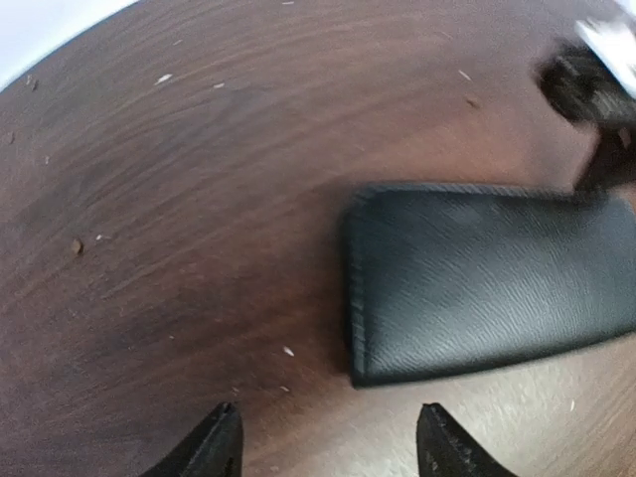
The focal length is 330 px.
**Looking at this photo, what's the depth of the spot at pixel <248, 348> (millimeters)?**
Its depth is about 180 mm.

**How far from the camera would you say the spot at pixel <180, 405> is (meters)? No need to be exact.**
0.17 m from the camera.

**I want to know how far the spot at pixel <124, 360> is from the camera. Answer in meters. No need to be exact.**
About 0.18 m.

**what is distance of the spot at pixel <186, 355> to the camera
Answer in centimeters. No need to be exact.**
18 cm, roughly.

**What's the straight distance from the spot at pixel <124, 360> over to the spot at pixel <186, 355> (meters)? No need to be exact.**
My estimate is 0.04 m.

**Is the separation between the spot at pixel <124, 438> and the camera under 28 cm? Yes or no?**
yes

